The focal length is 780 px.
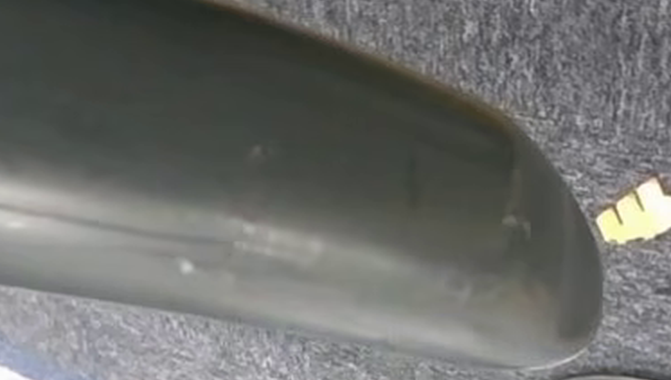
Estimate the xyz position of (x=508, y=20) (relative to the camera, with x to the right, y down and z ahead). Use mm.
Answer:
(142, -136, 656)

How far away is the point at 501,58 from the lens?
675mm

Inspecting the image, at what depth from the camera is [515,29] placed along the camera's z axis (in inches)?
25.80

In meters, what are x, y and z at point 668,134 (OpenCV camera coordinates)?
(0.265, -0.043, 0.624)

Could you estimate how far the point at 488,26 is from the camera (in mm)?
668

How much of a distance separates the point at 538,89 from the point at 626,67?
76mm

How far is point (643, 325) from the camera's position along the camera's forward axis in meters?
0.719

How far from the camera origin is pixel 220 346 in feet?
3.620

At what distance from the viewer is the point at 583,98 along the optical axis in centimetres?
65.0

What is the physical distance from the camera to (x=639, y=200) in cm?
66.1

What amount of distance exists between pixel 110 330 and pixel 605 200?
2.820ft

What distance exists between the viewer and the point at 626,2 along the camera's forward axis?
0.597 m

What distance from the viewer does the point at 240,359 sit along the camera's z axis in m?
1.097

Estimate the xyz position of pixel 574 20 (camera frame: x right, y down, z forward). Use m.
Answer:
(0.187, -0.130, 0.625)
